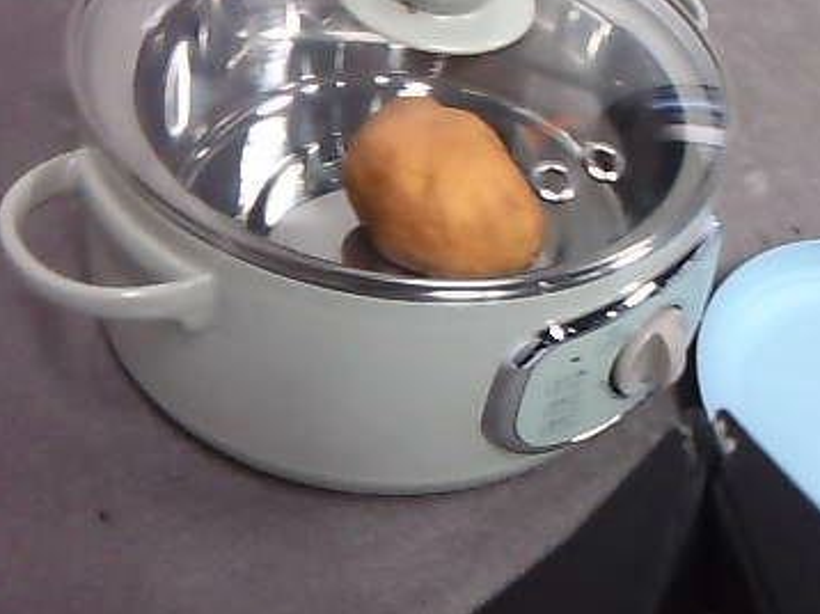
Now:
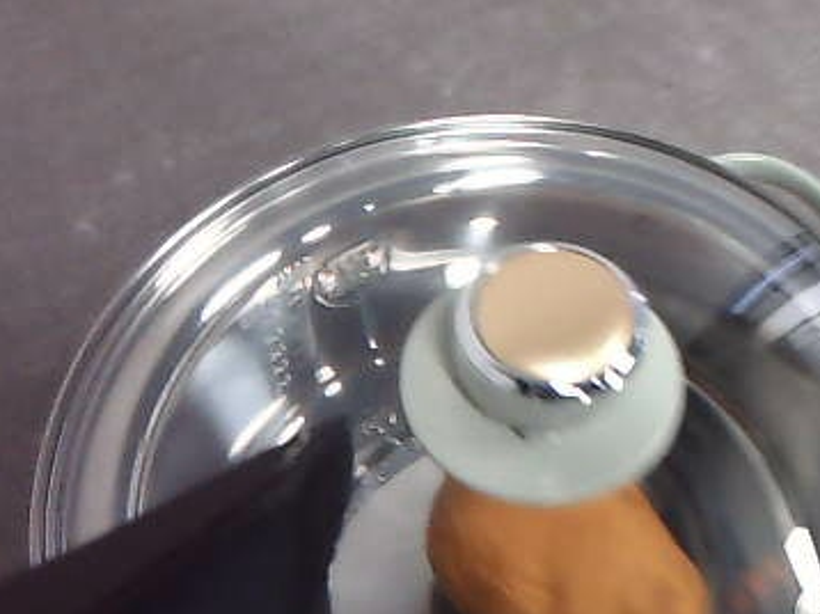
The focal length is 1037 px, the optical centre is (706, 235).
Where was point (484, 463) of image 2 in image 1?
[382, 26]
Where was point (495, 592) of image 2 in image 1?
[385, 181]
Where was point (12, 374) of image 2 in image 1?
[47, 77]
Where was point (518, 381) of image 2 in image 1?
out of view
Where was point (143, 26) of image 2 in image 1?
out of view
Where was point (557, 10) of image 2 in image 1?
out of view
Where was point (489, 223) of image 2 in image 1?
out of view
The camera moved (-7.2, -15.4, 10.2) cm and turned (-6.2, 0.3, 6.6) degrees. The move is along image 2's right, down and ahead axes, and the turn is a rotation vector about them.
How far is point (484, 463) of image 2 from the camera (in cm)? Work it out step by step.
In image 1: (382, 26)
Lens distortion: small
Without the rotation = (382, 26) rotated by (6.2, -0.3, -6.6) degrees = (338, -53)
Shift in y = -53 - 463 = -516 px
Pixels from centre = -53 - 235 = -288 px
Depth = (focal length * move down - pixels from centre * move ahead) / shift = (1037 * (-15.4) - (-288) * 10.2) / (-516) = (-15969.8 - (-2937.6)) / (-516) = -13032.2 / (-516) = 25.3 cm
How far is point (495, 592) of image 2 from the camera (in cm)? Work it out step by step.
In image 1: (385, 181)
Lens distortion: small
Without the rotation = (385, 181) rotated by (6.2, -0.3, -6.6) degrees = (365, 106)
Shift in y = 106 - 592 = -486 px
Pixels from centre = 106 - 235 = -129 px
Depth = (focal length * move down - pixels from centre * move ahead) / shift = (1037 * (-15.4) - (-129) * 10.2) / (-486) = (-15969.8 - (-1315.8)) / (-486) = -14654 / (-486) = 30.2 cm
